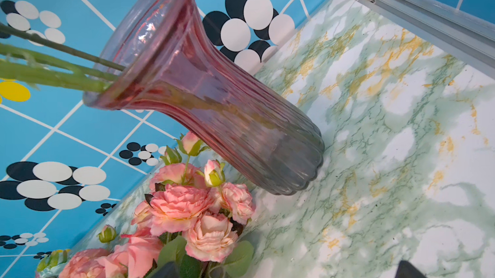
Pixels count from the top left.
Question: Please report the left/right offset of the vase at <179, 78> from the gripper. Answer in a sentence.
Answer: That's 6.5 cm to the left.

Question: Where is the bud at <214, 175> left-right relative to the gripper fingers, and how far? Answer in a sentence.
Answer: It comes to 8.4 cm to the left.

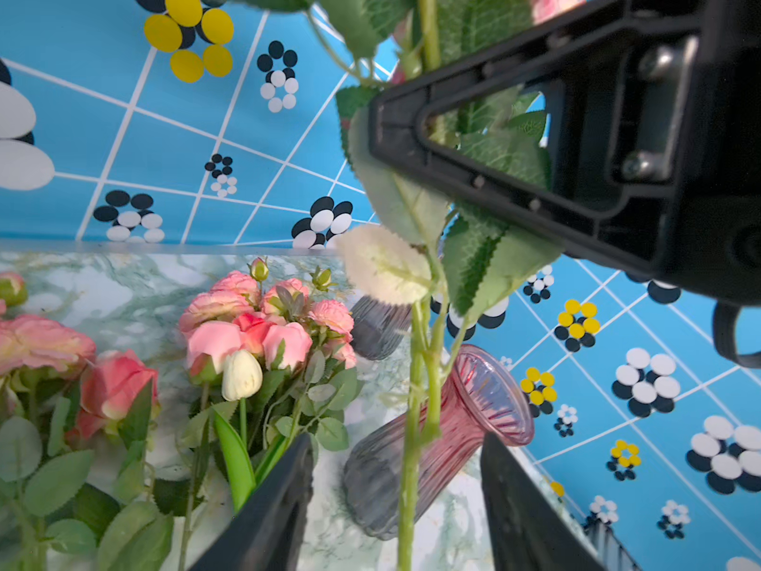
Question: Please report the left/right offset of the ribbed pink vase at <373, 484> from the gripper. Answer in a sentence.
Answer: That's 1.8 cm to the left.

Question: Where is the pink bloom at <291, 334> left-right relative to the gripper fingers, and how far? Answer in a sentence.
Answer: It comes to 11.6 cm to the left.

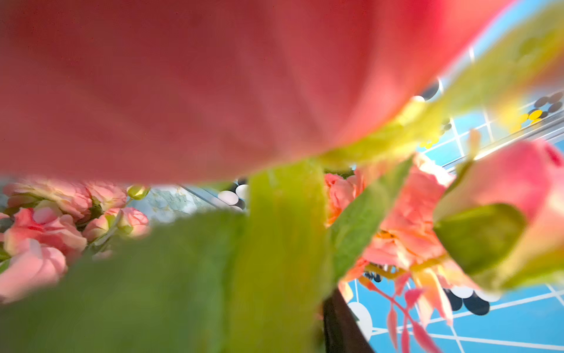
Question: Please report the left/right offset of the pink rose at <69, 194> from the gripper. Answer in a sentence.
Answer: That's 30.8 cm to the left.

